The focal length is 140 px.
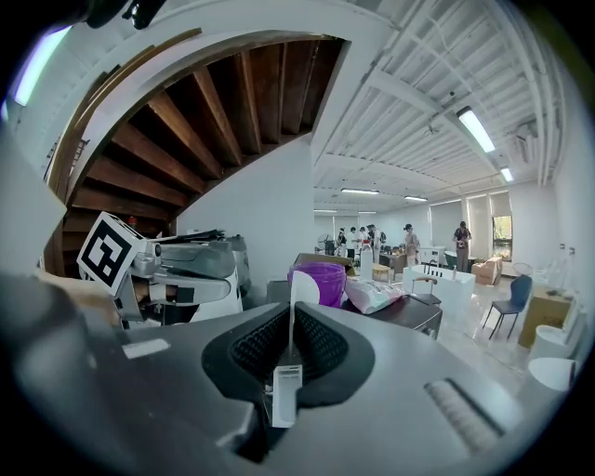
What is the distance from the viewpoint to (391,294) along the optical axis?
41.7 centimetres

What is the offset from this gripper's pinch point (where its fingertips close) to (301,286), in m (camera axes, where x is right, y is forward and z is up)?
(0.013, 0.019, 0.004)

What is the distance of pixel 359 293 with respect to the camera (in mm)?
414

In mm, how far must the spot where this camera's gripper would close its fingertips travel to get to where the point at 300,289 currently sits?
21

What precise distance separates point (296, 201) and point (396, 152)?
2.161m

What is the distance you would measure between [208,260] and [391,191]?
4.767 metres

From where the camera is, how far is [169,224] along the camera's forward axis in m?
1.417

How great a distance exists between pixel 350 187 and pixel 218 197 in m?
3.510

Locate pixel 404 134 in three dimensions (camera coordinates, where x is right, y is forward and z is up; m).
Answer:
(1.643, 1.515, 1.503)

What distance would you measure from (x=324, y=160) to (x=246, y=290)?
94.99 inches

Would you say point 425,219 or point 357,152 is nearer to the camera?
point 357,152

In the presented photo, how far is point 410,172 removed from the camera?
2.640 meters

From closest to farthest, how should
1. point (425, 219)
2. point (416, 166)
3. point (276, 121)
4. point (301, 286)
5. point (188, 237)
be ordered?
point (301, 286) < point (188, 237) < point (276, 121) < point (416, 166) < point (425, 219)

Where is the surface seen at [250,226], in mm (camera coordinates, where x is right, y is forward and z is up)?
(-531, 1606, 93)

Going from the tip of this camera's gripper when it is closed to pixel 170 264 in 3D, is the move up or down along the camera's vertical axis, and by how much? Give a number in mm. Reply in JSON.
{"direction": "down", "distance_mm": 37}

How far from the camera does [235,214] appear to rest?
155.5cm

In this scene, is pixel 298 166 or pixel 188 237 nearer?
pixel 188 237

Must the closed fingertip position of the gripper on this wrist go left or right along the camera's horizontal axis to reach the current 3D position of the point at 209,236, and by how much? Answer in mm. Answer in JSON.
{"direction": "left", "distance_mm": 358}

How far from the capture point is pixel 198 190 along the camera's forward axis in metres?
1.348

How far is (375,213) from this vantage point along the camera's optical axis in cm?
454.0

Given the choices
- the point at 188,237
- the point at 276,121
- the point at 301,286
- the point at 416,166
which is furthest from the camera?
the point at 416,166

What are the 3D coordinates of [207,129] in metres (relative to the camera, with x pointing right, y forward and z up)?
(-0.673, 0.821, 0.803)

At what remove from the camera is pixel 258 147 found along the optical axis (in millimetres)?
1392

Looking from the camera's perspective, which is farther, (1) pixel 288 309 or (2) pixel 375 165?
(2) pixel 375 165

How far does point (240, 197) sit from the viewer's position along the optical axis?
1554mm

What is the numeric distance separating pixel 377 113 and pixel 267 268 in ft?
7.891

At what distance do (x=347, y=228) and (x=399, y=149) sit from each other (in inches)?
125.70
